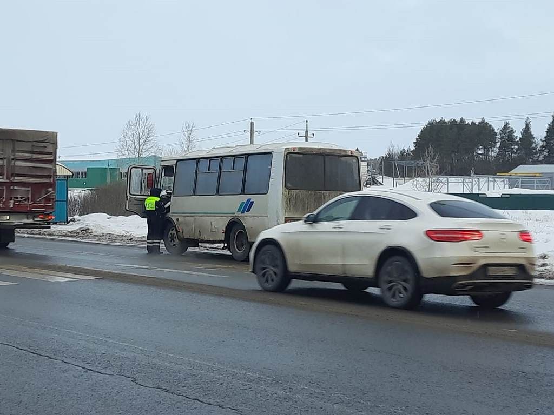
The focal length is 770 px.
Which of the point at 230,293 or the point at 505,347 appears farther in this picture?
the point at 230,293

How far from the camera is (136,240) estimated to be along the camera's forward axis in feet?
84.5

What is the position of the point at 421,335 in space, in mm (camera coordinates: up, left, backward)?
(-1374, -1549, -8250)

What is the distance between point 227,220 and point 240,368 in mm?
12238

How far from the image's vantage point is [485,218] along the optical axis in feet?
32.1

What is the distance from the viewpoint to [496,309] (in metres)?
10.3

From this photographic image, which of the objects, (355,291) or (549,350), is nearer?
(549,350)

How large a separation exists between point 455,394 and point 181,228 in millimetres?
15126

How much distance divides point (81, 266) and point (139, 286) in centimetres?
388

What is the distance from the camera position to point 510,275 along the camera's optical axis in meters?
9.58

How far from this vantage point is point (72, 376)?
252 inches

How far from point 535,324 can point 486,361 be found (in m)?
2.39

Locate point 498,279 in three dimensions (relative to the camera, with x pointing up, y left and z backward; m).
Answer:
(-0.89, -2.73, -9.48)

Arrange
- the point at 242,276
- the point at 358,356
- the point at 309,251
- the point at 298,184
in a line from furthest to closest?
the point at 298,184 → the point at 242,276 → the point at 309,251 → the point at 358,356

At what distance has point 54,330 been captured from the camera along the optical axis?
8391mm

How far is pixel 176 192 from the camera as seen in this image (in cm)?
2077

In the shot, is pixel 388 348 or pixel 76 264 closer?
pixel 388 348

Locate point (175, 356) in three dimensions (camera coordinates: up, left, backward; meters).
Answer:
(-1.39, 0.95, -7.13)

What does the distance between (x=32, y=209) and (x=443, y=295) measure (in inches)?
504

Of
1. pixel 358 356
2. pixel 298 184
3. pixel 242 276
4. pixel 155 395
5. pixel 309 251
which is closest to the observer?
pixel 155 395

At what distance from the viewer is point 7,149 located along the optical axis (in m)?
19.6

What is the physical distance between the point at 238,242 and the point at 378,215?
28.3 feet

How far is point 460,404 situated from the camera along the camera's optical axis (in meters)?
5.61
